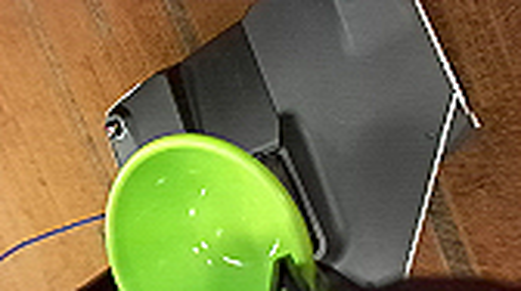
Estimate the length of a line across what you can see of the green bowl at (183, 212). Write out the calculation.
Actual size ~ 9.3 cm
Edges: (106, 212), (299, 212)
Size in the image = 299 - 106 = 193 px
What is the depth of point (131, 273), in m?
0.136
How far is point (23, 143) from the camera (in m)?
1.360
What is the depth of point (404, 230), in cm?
37.9
